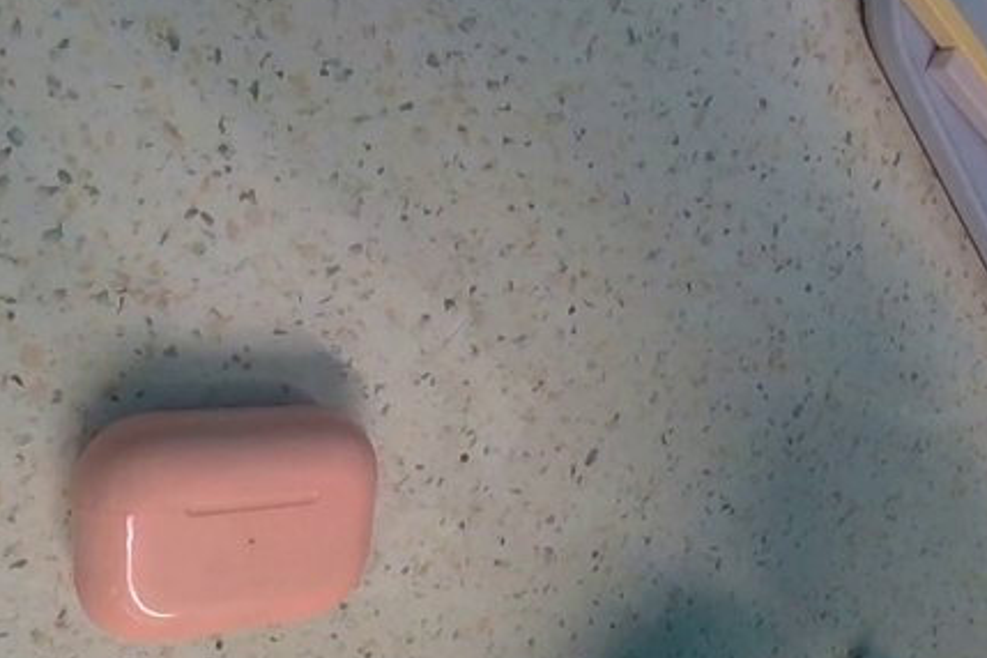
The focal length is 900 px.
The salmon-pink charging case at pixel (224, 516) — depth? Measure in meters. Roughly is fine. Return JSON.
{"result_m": 0.16}
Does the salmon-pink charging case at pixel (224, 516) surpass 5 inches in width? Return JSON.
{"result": false}
